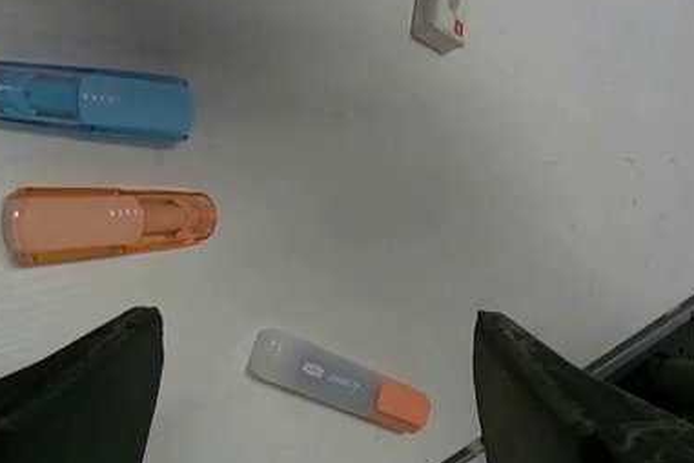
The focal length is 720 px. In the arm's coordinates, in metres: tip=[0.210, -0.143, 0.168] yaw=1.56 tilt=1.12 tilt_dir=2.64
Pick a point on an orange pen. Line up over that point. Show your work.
Orange pen: at (51, 225)
Going straight down, the gripper lands at: (32, 302)
Offset right in the image ≈ 0.002 m
Offset up in the image ≈ 0.028 m
Image right, in the arm's axes = (cos(yaw), sin(yaw)) = (cos(1.56), sin(1.56)) = (0.011, 1.000)
Image up, in the arm's axes = (-sin(yaw), cos(yaw)) = (-1.000, 0.011)
Move = offset right × image right + offset up × image up = 0.002 × (0.011, 1.000) + 0.028 × (-1.000, 0.011) = (-0.028, 0.002) m
Goal = tip + move = (0.210, -0.143) + (-0.028, 0.002) = (0.182, -0.141) m
Distance to move = √((-0.028)² + 0.002²) = 0.028 m
Lined up already (within 0.02 m)? 0.028 ≥ 0.02, so no
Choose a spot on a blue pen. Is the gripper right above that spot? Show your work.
Blue pen: at (95, 102)
Going straight down, the gripper lands at: (32, 302)
Offset right in the image ≈ 0.017 m
Offset up in the image ≈ 0.074 m
Image right, in the arm's axes = (cos(yaw), sin(yaw)) = (cos(1.56), sin(1.56)) = (0.011, 1.000)
Image up, in the arm's axes = (-sin(yaw), cos(yaw)) = (-1.000, 0.011)
Move = offset right × image right + offset up × image up = 0.017 × (0.011, 1.000) + 0.074 × (-1.000, 0.011) = (-0.074, 0.018) m
Goal = tip + move = (0.210, -0.143) + (-0.074, 0.018) = (0.136, -0.125) m
Distance to move = √((-0.074)² + 0.018²) = 0.076 m
Lined up (within 0.02 m)? 0.076 ≥ 0.02, so no
